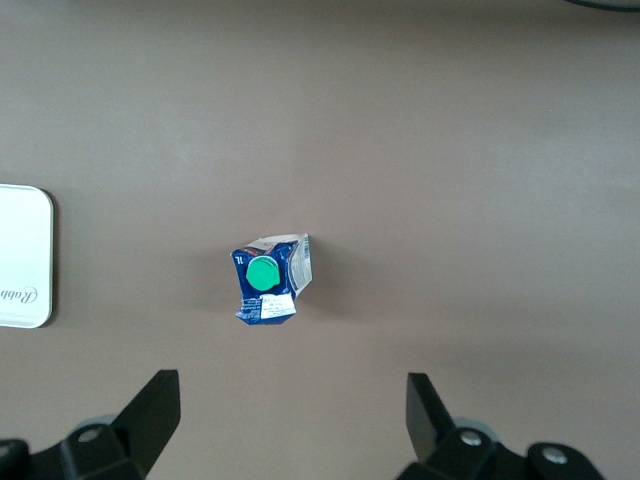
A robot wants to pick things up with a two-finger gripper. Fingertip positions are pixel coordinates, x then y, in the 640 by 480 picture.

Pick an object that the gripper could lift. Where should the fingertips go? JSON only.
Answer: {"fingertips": [[235, 286], [302, 280]]}

